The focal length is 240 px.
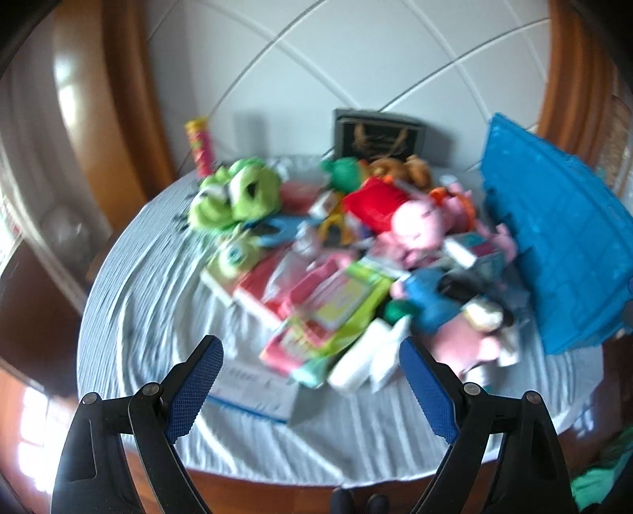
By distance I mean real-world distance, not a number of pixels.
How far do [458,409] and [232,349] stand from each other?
35.0cm

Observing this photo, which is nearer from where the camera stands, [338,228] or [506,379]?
[506,379]

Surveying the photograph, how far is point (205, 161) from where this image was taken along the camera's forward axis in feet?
2.297

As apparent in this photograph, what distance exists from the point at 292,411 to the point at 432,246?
32.2 centimetres

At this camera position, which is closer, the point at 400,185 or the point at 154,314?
the point at 154,314

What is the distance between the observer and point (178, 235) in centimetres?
54.2

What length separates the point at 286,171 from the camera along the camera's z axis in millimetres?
730

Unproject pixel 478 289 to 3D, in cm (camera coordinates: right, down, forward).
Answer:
(24.0, 2.9, 29.8)

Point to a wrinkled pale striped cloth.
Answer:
[131,301]

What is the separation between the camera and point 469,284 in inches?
11.65

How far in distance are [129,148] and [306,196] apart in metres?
0.698

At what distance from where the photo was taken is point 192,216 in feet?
1.504

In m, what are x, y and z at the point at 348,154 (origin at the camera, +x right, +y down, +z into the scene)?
(0.108, -0.356, 0.696)

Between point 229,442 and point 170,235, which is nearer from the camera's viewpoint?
point 229,442

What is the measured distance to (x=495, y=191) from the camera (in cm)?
48.4

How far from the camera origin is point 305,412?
0.959 feet

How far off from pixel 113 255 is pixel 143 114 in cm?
49.2

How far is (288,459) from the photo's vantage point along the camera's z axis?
24.7 cm
